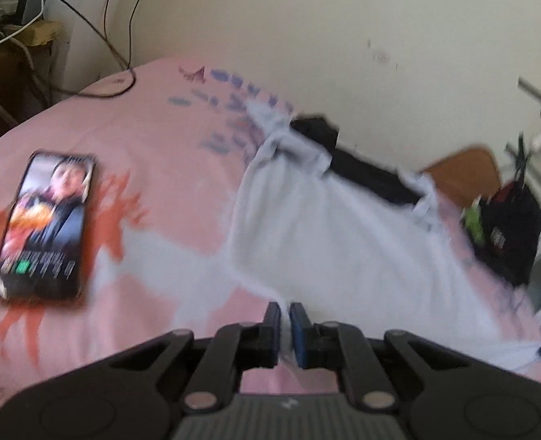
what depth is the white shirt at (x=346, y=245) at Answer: 35 cm, roughly.
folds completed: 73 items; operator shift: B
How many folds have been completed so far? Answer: 73 items
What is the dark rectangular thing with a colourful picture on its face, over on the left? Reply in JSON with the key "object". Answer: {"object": "phone"}
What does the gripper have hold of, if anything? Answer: a pale white garment
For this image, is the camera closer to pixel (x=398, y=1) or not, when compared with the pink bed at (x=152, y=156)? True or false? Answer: False.
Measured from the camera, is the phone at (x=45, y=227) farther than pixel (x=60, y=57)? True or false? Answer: False.
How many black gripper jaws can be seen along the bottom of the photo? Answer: There are two black gripper jaws.
